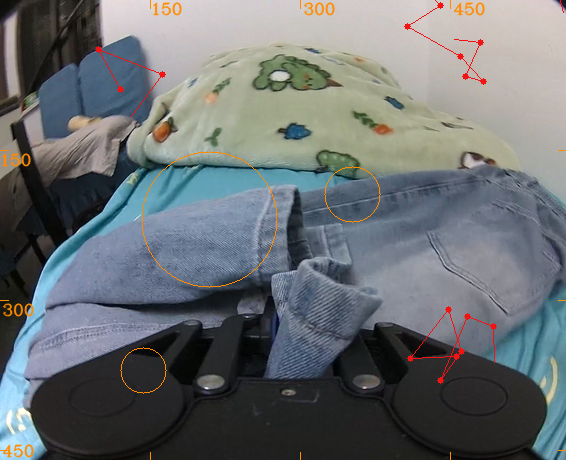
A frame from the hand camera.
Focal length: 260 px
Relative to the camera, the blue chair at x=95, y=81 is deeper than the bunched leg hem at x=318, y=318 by 66.9 cm.
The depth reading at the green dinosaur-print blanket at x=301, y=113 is 46.1 cm.
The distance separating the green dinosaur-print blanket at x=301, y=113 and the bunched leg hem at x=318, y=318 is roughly 46.8 cm.
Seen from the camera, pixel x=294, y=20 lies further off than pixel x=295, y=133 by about 31.8 cm.
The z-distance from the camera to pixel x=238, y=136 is 46.1 cm.
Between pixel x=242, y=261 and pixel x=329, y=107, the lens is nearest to pixel x=242, y=261.
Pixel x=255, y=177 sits 43.6 cm from the camera.
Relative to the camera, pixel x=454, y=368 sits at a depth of 5.8 cm.
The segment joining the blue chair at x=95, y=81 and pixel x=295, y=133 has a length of 104.1 cm.
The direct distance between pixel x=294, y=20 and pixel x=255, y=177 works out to 83.8 cm.
